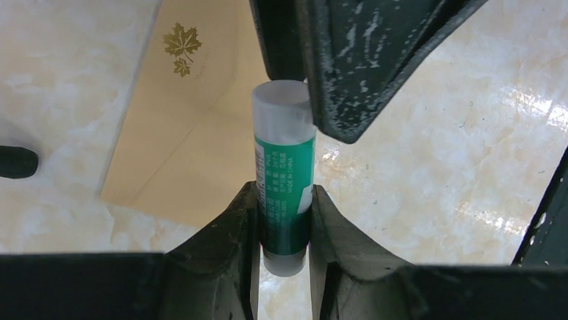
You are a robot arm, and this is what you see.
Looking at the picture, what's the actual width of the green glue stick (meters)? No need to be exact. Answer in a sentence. The width of the green glue stick is 0.02 meters.
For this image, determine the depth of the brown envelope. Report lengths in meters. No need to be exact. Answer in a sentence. The camera depth at the brown envelope is 0.23 meters.
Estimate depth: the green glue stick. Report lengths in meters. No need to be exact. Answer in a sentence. The green glue stick sits 0.10 meters from the camera.
